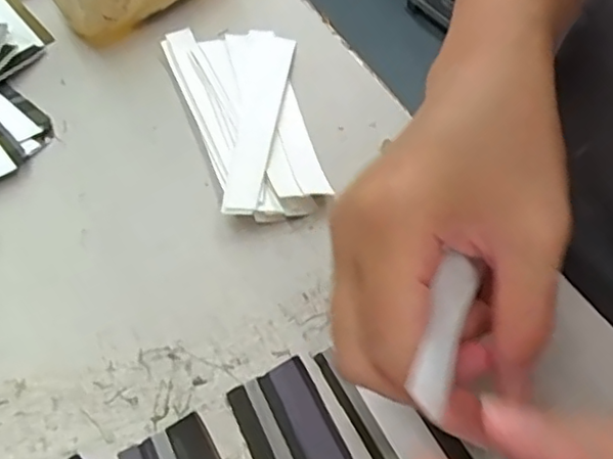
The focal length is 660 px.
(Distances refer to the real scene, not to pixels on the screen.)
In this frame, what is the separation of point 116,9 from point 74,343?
0.669ft

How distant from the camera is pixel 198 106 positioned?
35.6 centimetres

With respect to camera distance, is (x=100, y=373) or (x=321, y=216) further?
(x=321, y=216)

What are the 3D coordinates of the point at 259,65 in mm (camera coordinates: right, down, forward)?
(-27, -94, 377)

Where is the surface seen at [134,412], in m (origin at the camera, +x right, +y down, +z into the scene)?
(-0.065, 0.069, 0.255)

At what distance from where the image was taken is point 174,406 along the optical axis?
25.5 centimetres

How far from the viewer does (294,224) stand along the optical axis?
0.307 m

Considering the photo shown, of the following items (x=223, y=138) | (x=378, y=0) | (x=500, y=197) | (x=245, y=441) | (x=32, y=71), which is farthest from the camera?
(x=378, y=0)

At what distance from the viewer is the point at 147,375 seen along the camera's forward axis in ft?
0.868

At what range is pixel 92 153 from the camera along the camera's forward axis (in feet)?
1.134

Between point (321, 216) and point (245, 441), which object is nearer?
point (245, 441)

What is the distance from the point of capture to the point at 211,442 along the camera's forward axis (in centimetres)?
24.5

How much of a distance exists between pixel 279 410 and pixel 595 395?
121 millimetres

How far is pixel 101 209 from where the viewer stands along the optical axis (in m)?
0.322

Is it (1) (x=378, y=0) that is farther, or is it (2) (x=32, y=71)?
(1) (x=378, y=0)

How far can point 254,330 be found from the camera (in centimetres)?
27.3

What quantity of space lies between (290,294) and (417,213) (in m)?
0.106

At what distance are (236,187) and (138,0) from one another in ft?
0.507

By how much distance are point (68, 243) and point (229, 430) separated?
0.406 ft

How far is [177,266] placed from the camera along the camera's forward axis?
29.8 centimetres

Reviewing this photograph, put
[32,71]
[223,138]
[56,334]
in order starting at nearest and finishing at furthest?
[56,334] → [223,138] → [32,71]

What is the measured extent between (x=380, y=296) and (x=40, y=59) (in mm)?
293

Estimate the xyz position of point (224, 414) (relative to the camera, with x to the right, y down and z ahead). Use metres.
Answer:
(-0.031, 0.070, 0.253)
